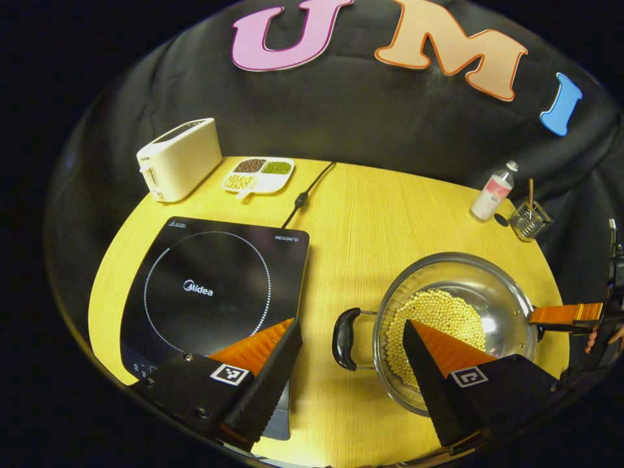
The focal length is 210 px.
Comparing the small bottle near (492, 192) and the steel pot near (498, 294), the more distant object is the small bottle.
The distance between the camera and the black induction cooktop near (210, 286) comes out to 24.8 cm.
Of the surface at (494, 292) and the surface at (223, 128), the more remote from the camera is the surface at (223, 128).
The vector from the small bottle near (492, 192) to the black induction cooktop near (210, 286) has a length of 59.4 cm.
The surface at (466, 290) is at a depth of 25.8 cm.
